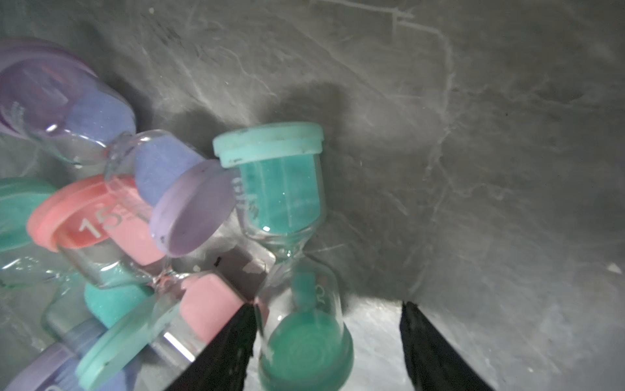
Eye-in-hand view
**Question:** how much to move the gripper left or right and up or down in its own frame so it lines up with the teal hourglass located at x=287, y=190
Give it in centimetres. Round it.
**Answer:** left 2cm and up 5cm

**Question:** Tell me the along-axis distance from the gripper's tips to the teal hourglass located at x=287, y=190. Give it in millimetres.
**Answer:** 19mm

